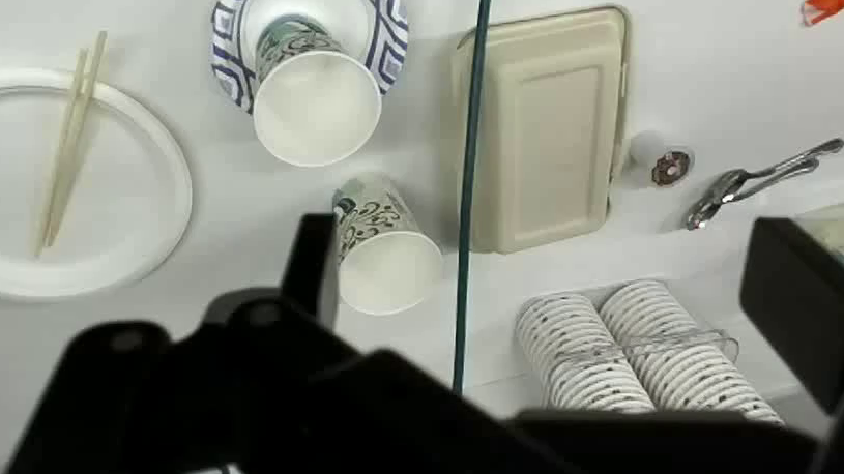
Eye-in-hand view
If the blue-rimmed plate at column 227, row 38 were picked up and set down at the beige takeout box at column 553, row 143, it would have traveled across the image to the right.
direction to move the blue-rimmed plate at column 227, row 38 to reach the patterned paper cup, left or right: right
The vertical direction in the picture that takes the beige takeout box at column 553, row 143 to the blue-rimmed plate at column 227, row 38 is up.
